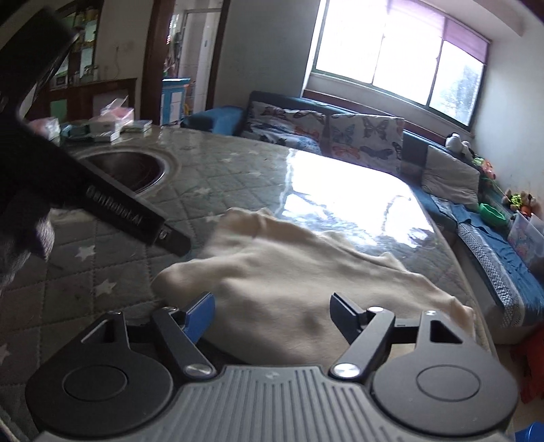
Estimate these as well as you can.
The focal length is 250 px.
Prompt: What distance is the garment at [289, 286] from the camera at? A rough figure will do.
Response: around 196 mm

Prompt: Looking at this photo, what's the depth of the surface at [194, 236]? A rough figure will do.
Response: around 264 mm

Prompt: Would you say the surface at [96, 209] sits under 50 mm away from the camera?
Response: nope

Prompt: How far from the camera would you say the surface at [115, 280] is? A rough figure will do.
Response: around 191 mm

